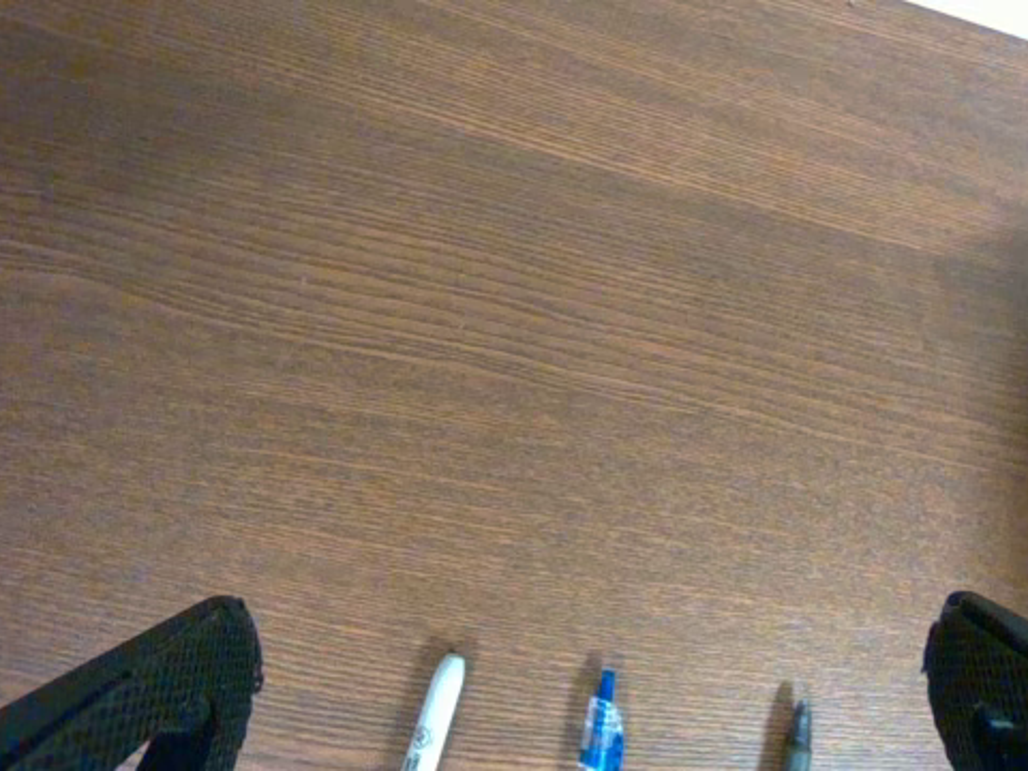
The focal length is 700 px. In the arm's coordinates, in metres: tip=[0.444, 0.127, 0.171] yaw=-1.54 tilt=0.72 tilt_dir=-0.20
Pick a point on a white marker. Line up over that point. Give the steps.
White marker: at (446, 684)
Spot straight below the gripper: (508, 584)
Gap right in the image ≈ -0.021 m
Gap up in the image ≈ -0.034 m
Image right, in the arm's axes = (cos(yaw), sin(yaw)) = (cos(-1.54), sin(-1.54)) = (0.031, -1.000)
Image up, in the arm's axes = (-sin(yaw), cos(yaw)) = (1.000, 0.031)
Move = gap right · image right + gap up · image up = -0.021 · (0.031, -1.000) + (-0.034) · (1.000, 0.031) = (-0.035, 0.020) m
Goal = tip + move = (0.444, 0.127) + (-0.035, 0.020) = (0.409, 0.147) m
Distance to move = √((-0.035)² + 0.020²) = 0.040 m
Lined up already (within 0.02 m)? 0.040 ≥ 0.02, so no
